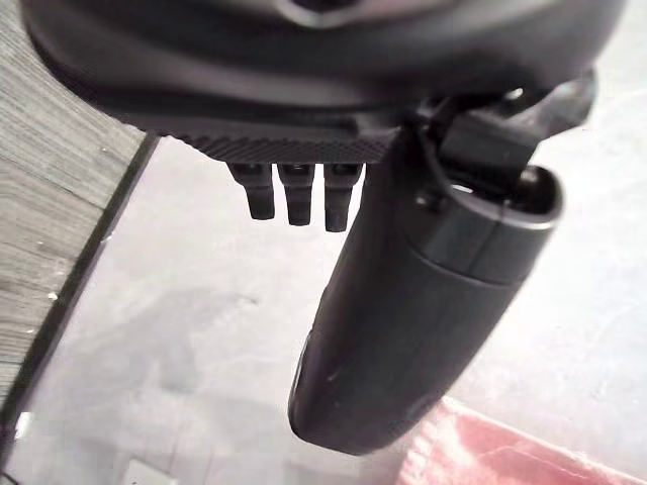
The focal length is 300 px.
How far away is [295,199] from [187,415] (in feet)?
1.313

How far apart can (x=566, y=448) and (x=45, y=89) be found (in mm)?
963

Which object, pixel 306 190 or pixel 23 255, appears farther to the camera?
pixel 23 255

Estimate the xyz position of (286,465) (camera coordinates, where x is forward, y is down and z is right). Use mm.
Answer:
(340, 238, -42)

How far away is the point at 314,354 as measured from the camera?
0.285 ft

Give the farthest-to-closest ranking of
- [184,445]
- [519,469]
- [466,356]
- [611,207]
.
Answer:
[184,445] → [611,207] → [519,469] → [466,356]

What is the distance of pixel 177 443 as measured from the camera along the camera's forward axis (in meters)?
0.401

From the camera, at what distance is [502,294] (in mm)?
53

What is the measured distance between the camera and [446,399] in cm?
30.2

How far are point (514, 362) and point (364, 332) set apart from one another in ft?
1.003

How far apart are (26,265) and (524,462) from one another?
819 millimetres

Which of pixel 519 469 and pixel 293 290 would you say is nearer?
pixel 519 469

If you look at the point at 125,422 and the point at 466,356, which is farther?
the point at 125,422

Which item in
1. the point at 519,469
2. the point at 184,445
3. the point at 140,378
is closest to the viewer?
the point at 519,469

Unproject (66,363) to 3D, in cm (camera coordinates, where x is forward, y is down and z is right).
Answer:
(54.7, 20.0, -46.5)

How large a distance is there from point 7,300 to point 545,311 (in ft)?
2.756

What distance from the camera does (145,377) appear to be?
46.6 centimetres

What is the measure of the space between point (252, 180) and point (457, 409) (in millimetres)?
288

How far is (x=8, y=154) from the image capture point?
54.5 cm

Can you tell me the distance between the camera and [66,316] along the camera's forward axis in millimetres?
604

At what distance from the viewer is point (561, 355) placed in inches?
11.34

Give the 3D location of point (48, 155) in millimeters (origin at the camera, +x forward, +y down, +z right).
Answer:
(604, -194, -551)

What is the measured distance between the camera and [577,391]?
273 millimetres
